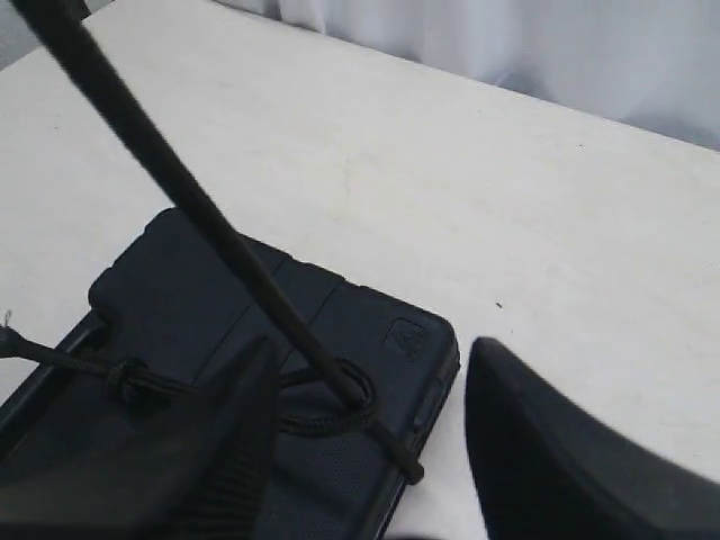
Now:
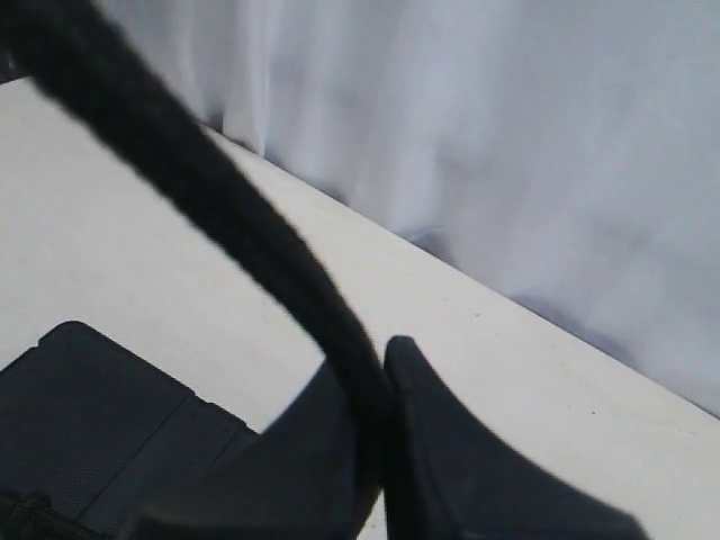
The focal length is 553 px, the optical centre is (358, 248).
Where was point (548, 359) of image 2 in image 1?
[672, 177]
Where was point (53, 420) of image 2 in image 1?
[150, 288]
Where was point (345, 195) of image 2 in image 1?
[417, 53]
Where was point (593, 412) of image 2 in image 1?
out of view
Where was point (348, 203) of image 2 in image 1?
[420, 60]
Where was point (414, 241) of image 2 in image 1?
[499, 83]
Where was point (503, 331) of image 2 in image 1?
[614, 157]
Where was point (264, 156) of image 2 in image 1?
[327, 33]
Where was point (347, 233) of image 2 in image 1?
[422, 91]
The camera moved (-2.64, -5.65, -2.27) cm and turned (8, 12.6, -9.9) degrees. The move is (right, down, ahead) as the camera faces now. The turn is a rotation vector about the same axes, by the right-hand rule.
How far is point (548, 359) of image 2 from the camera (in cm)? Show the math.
In image 1: (672, 177)
Lens distortion: small
Corrected for the turn = (672, 177) rotated by (-8, -12.6, 9.9) degrees = (527, 297)
Parallax in y = 297 − 359 = -62 px
Pixels from centre = 297 − 248 = 49 px
Depth = (focal length × move down − pixels from centre × move ahead) / parallax = (553 × (-5.65) − 49 × (-2.27)) / (-62) = (-3124.45 − (-111.23)) / (-62) = -3013.22 / (-62) = 48.6 cm
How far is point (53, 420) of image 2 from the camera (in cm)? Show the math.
In image 1: (150, 288)
Lens distortion: small
Corrected for the turn = (150, 288) rotated by (-8, -12.6, 9.9) degrees = (-20, 323)
Parallax in y = 323 − 420 = -97 px
Pixels from centre = 323 − 248 = 75 px
Depth = (focal length × move down − pixels from centre × move ahead) / parallax = (553 × (-5.65) − 75 × (-2.27)) / (-97) = (-3124.45 − (-170.25)) / (-97) = -2954.2 / (-97) = 30.5 cm
